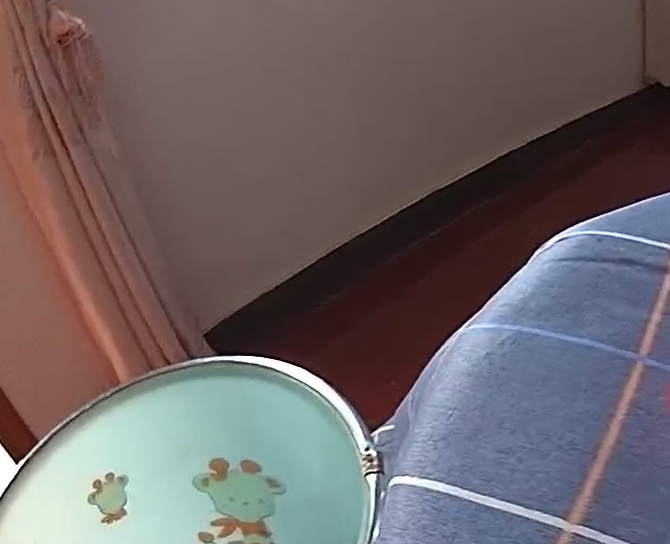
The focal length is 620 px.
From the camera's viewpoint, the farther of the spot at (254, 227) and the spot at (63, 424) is the spot at (254, 227).
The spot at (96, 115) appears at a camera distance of 95.2 cm.
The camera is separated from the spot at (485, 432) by 22.2 cm.
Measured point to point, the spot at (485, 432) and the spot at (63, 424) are 23.9 cm apart.
